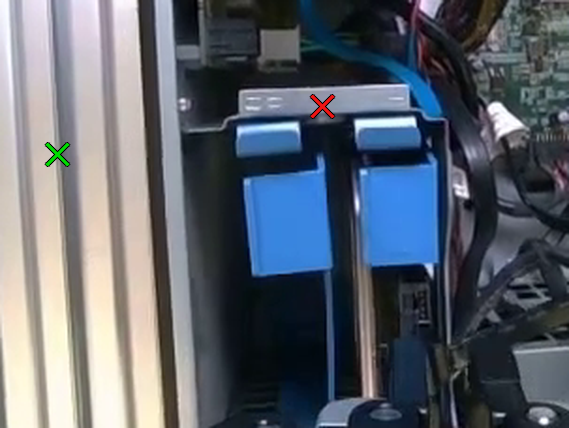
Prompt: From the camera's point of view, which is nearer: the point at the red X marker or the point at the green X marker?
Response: the point at the red X marker

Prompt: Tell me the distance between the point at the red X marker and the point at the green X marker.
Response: 0.197 meters

